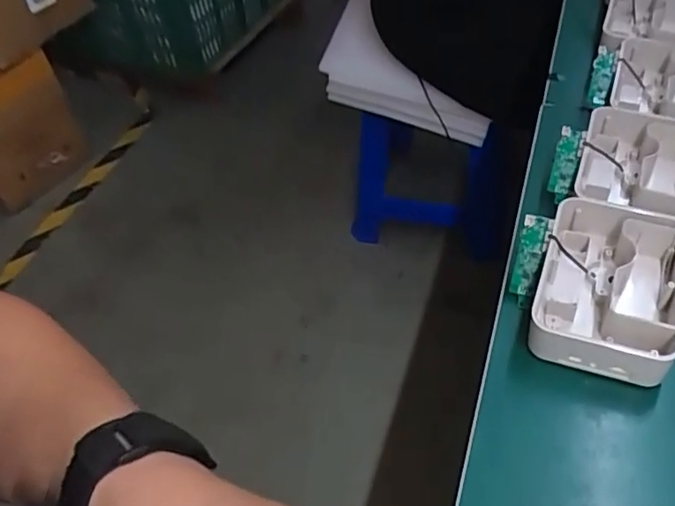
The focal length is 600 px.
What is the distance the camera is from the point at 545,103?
1.928 feet

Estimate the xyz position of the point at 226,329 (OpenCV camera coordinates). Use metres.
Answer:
(-0.235, 0.170, 1.412)

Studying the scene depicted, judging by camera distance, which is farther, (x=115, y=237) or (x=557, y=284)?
(x=115, y=237)

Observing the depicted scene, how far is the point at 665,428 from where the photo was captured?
14.61 inches

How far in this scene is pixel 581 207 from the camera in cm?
44.0

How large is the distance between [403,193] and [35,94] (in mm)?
876

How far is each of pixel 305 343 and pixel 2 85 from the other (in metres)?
0.876

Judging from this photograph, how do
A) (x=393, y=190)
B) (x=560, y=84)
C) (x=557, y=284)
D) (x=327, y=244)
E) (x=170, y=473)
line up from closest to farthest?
(x=170, y=473) < (x=557, y=284) < (x=560, y=84) < (x=393, y=190) < (x=327, y=244)

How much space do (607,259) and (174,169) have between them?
144.2 centimetres

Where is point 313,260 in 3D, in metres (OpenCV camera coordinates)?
(-0.049, 0.018, 1.453)

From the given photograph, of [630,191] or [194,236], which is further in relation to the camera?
[194,236]

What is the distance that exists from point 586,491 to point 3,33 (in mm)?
1432

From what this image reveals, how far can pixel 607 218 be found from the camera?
44.3 centimetres

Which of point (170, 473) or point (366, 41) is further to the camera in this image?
point (366, 41)

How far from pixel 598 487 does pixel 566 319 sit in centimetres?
11.6

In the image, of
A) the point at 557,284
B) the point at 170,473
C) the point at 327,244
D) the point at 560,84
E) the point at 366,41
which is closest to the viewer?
the point at 170,473

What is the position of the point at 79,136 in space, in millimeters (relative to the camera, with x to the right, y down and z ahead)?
(-603, -284, 1587)

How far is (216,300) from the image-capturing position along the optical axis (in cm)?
143.5

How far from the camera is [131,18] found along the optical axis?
5.316ft

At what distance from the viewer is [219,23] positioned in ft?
5.499

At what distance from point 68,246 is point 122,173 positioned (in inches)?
10.63

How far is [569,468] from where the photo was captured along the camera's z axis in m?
0.356

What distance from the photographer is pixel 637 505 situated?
33.7 cm
